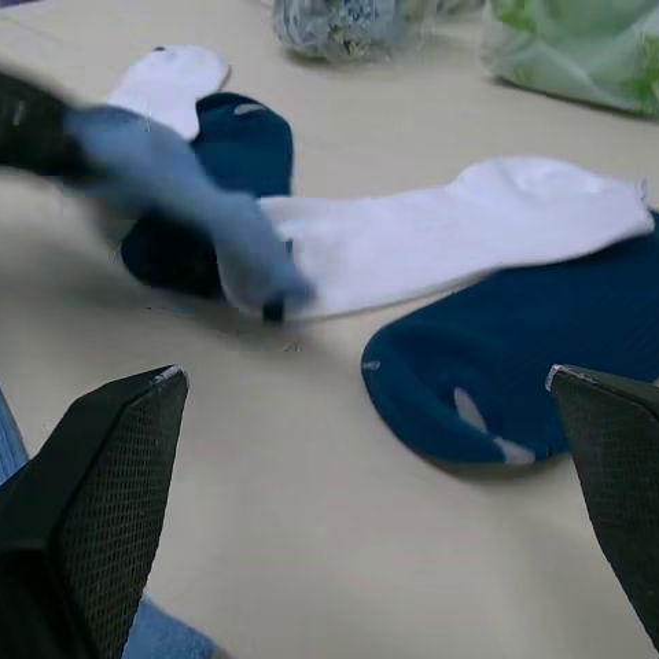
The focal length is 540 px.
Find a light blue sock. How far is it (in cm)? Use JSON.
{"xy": [151, 170], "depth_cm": 17.8}
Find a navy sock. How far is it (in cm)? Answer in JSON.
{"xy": [242, 144], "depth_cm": 32.9}
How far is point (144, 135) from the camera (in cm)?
17.9
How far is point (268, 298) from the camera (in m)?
0.219
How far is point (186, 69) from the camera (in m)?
0.435
